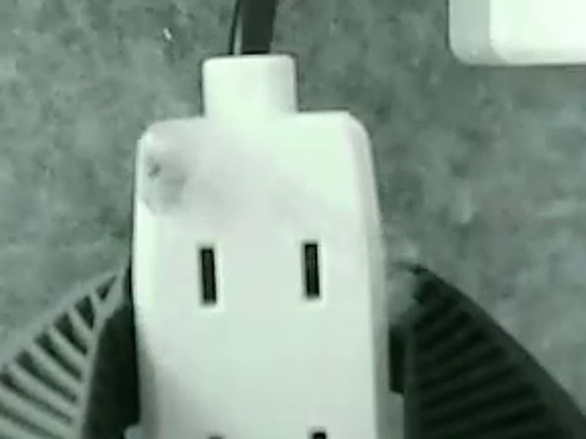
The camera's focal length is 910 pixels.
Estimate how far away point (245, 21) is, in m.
0.117
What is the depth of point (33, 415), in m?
0.092
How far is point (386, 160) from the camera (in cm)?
15.6
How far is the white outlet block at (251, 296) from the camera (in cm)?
10.4
